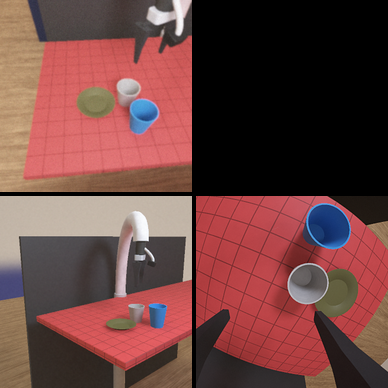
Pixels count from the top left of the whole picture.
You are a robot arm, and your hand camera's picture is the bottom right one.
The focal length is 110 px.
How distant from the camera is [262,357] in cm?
36.8

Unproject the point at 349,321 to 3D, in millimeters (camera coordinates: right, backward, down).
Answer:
(203, -343, 102)

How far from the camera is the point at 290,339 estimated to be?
1.125 feet

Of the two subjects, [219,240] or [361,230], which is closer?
[219,240]

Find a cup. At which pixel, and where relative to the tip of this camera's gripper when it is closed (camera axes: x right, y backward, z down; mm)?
(307, 283), offset (62, -168, -45)

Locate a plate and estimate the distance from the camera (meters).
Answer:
[338,293], 0.297 meters

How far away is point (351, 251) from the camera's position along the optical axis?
264 mm

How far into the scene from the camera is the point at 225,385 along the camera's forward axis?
288 mm

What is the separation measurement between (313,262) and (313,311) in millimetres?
139

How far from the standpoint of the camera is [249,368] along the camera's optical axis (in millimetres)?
438

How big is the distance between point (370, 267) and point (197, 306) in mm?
582

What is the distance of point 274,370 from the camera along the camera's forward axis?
498 millimetres

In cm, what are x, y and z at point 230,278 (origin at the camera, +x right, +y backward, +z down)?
(-16.1, -25.9, -3.7)

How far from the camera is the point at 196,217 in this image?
183mm

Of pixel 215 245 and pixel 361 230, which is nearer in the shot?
pixel 215 245

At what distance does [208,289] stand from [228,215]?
0.221 metres

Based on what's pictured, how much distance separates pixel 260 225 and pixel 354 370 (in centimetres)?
28.9

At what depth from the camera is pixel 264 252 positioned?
0.811ft
